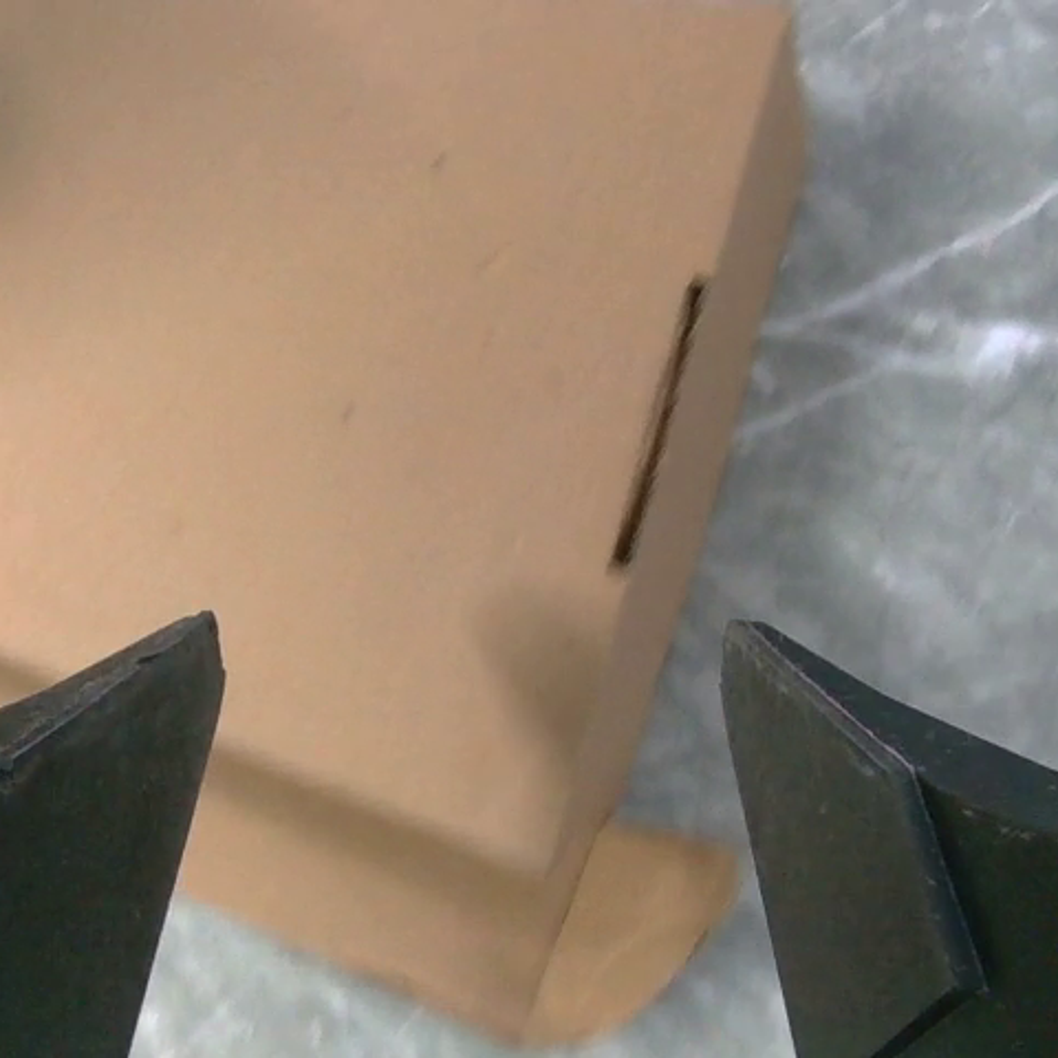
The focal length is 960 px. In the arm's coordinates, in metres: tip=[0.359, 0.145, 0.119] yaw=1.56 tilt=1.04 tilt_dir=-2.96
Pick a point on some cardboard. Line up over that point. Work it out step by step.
Cardboard: at (274, 309)
Spot straight below the gripper: (553, 647)
Gap right in the picture ≈ -0.065 m
Gap up in the picture ≈ 0.076 m
Picture right, in the arm's axes = (cos(yaw), sin(yaw)) = (cos(1.56), sin(1.56)) = (0.011, 1.000)
Picture up, in the arm's axes = (-sin(yaw), cos(yaw)) = (-1.000, 0.011)
Move = gap right * picture right + gap up * picture up = -0.065 * (0.011, 1.000) + 0.076 * (-1.000, 0.011) = (-0.077, -0.064) m
Target = tip + move = (0.359, 0.145) + (-0.077, -0.064) = (0.282, 0.081) m
Distance to move = sqrt((-0.077)^2 + (-0.064)^2) = 0.100 m
Lined up before moving (within 0.02 m)? 0.100 >= 0.02, so no
